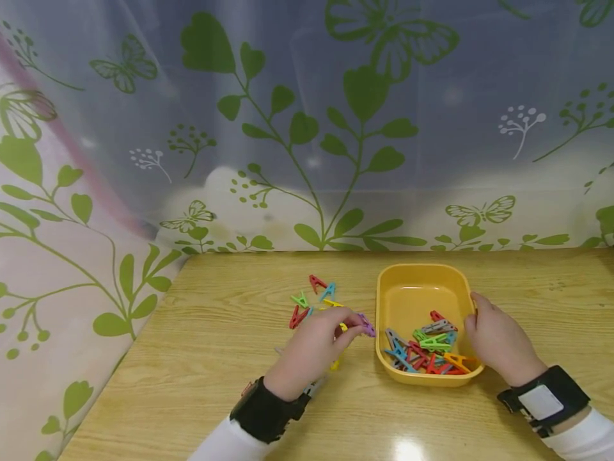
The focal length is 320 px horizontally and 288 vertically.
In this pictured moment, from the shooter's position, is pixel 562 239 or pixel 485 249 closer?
pixel 562 239

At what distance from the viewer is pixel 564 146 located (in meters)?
0.429

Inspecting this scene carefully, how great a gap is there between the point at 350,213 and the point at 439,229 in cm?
18.0

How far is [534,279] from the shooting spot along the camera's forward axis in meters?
0.617

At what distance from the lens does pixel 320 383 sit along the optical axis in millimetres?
525

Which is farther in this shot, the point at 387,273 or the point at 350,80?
the point at 387,273

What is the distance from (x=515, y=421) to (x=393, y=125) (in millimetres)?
505

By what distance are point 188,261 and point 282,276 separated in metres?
0.277

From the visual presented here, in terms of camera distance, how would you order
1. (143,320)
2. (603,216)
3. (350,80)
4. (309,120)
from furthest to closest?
(143,320) → (603,216) → (309,120) → (350,80)

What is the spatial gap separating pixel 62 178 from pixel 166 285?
0.313 m

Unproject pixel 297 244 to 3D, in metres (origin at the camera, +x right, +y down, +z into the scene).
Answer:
(-0.020, 0.036, 0.744)

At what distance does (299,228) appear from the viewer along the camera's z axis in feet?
2.271

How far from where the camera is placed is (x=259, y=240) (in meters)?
0.765

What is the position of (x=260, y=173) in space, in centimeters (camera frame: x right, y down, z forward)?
(-8.5, -11.7, 60.5)

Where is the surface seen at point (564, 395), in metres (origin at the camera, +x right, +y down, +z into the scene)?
(0.304, 0.217, 0.357)

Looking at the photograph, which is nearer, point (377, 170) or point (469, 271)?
point (377, 170)

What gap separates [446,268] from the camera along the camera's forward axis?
59.4 cm

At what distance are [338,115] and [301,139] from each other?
0.079 metres

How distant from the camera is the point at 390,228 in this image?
644 millimetres

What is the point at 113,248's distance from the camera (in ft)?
2.000

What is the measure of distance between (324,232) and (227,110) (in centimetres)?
31.6

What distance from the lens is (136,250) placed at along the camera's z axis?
675mm

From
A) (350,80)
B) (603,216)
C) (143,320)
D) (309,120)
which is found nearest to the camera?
(350,80)
